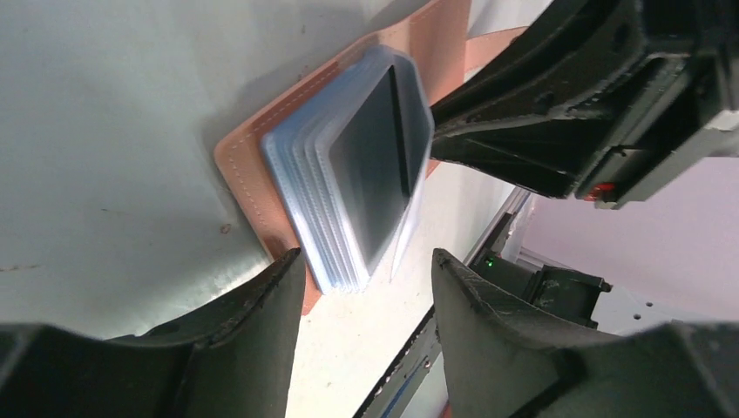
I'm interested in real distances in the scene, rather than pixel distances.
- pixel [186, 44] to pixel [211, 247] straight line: 0.063 m
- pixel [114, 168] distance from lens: 0.091 m
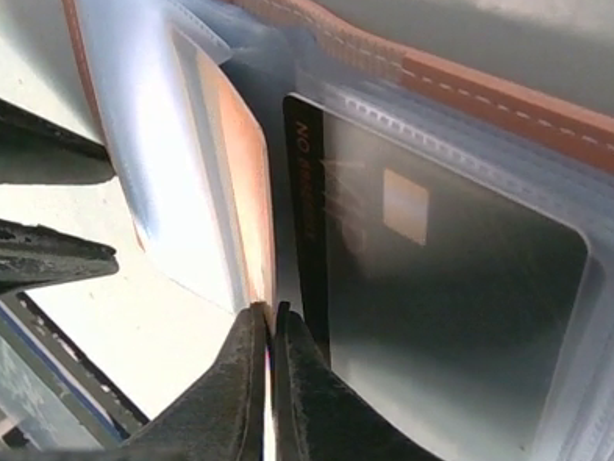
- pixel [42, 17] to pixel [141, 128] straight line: 0.052 m
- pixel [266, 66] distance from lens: 0.129 m
